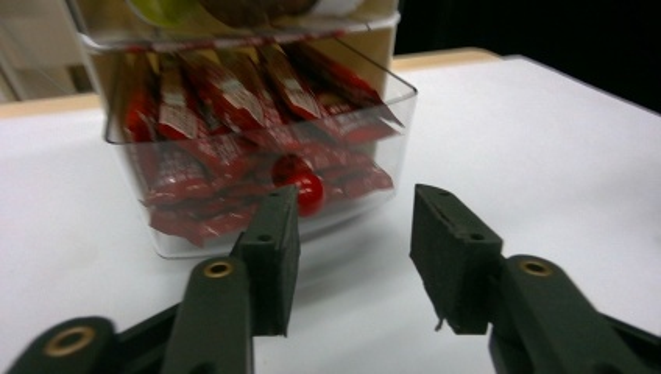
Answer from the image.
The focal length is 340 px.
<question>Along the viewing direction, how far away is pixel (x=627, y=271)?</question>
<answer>17.8 cm</answer>
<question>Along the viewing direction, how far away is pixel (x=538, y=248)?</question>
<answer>18.9 cm</answer>
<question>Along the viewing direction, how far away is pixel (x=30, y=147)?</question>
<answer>24.7 cm</answer>
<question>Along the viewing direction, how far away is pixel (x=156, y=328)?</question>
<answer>6.2 cm</answer>
